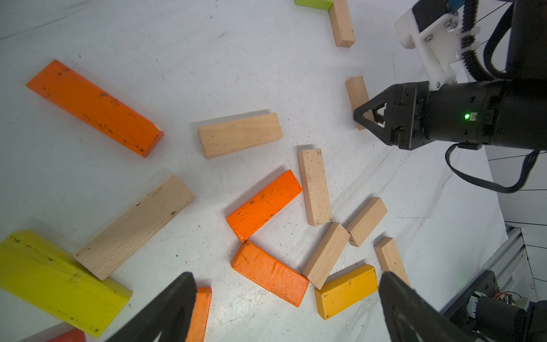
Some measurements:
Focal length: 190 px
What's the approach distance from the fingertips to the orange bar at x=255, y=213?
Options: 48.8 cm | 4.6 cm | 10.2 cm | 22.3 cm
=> 10.2 cm
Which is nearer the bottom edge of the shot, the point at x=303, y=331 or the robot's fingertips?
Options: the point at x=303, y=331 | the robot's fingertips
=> the point at x=303, y=331
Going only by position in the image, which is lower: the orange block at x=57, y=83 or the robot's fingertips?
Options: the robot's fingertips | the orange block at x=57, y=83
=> the robot's fingertips
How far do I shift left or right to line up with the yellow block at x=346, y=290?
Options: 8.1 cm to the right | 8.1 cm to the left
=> 8.1 cm to the right
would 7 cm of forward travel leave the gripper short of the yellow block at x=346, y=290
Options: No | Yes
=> Yes
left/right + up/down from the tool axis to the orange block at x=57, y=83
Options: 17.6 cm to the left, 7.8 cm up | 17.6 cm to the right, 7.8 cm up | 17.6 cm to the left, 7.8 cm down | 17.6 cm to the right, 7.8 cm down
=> 17.6 cm to the left, 7.8 cm up
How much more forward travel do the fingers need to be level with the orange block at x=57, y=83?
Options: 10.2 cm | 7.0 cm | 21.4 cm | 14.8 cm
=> 10.2 cm
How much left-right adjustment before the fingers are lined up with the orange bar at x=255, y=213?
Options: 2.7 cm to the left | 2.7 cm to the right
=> 2.7 cm to the left
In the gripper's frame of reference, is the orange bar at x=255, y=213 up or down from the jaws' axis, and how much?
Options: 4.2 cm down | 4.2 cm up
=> 4.2 cm down
